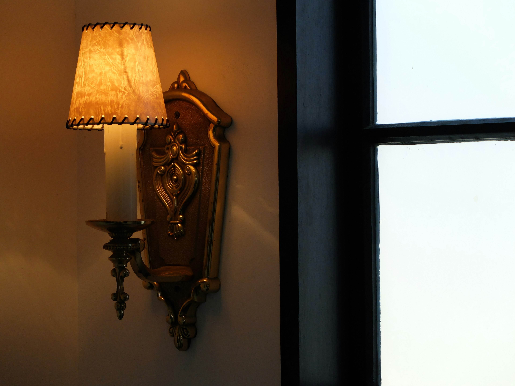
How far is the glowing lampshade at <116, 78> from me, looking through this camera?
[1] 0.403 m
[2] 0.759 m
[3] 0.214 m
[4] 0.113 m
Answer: 2
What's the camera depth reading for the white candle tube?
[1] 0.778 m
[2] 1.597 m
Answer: 1
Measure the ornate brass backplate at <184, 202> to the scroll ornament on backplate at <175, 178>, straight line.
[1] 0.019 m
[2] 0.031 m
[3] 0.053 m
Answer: 2
